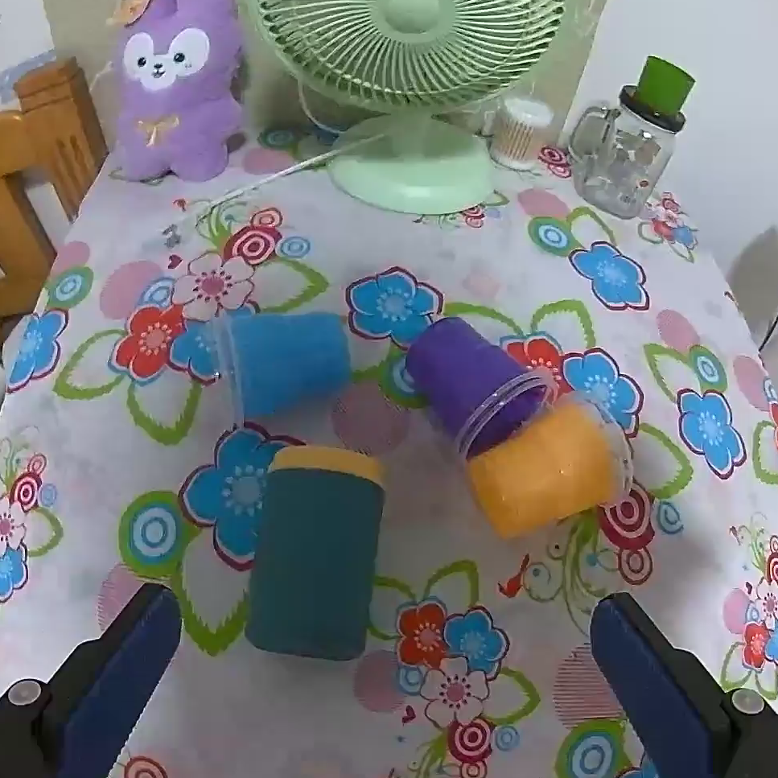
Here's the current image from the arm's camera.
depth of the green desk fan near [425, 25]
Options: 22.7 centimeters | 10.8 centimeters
22.7 centimeters
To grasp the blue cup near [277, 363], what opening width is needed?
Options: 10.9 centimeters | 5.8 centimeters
5.8 centimeters
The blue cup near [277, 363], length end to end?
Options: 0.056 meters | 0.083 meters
0.083 meters
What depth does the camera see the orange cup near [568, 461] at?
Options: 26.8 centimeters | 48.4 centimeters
26.8 centimeters
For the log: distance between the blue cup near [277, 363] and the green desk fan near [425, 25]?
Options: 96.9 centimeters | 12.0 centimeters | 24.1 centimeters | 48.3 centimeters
24.1 centimeters
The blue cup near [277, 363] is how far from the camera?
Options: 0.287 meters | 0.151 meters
0.287 meters
